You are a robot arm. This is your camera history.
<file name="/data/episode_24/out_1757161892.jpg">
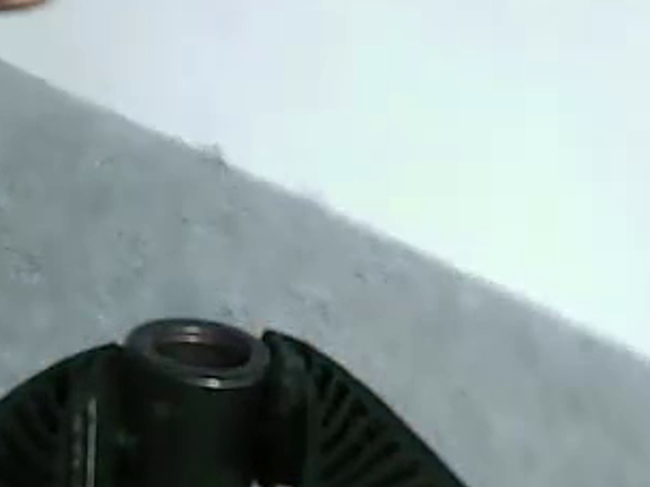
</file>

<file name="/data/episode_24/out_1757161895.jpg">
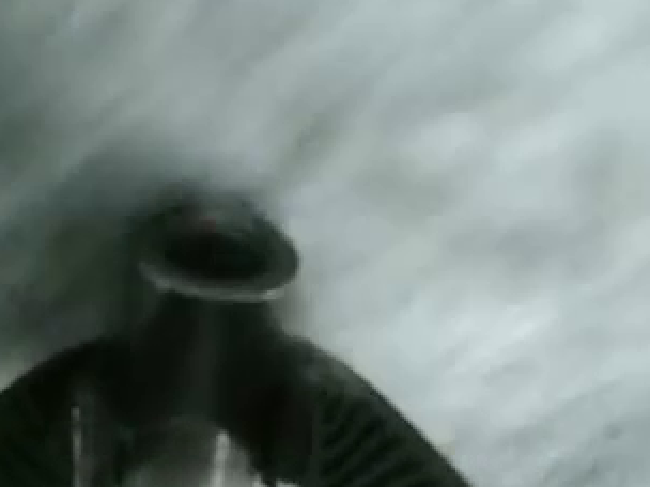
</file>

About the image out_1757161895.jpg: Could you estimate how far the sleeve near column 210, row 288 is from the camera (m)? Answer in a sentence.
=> The distance from the camera to the sleeve near column 210, row 288 is 0.103 m.
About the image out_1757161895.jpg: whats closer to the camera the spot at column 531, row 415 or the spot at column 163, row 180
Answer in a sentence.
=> In the comparison between the spot at column 531, row 415 and the spot at column 163, row 180, the closer to the camera is the spot at column 163, row 180.
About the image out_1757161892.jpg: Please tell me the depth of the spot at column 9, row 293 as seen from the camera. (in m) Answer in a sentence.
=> The depth of the spot at column 9, row 293 is 0.360 m.
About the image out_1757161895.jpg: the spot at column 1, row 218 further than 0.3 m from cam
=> nope
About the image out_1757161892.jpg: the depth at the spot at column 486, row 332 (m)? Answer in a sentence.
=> The distance between the lens and the spot at column 486, row 332 is 0.444 m.
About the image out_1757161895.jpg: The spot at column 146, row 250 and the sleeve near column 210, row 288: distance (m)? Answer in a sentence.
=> The spot at column 146, row 250 and the sleeve near column 210, row 288 are 0.010 m apart.
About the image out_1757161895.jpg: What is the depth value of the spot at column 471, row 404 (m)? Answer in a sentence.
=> Relative to the camera, the spot at column 471, row 404 sits at a depth of 0.138 m.
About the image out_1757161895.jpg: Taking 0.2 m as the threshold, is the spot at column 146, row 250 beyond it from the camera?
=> nope
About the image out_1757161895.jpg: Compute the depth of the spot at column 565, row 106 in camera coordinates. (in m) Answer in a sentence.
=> From the lens, the spot at column 565, row 106 is about 0.114 m away.
